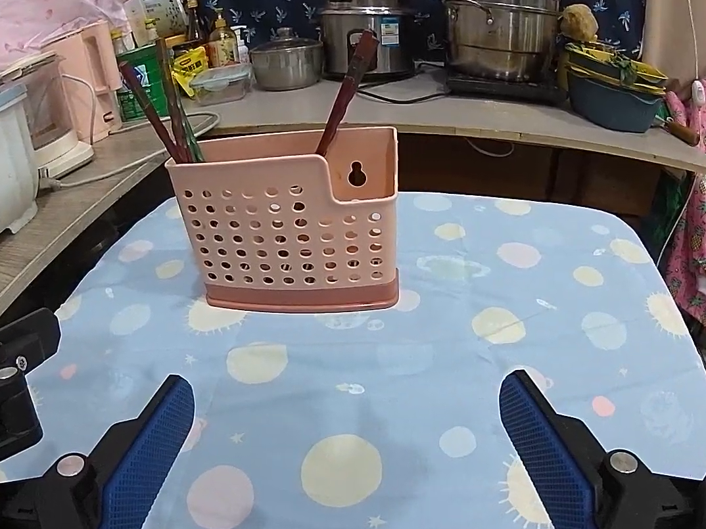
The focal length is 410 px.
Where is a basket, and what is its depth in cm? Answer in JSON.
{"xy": [288, 229], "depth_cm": 31.8}
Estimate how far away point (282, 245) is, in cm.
32.8
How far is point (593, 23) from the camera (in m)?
0.732
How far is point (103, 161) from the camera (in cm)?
58.1
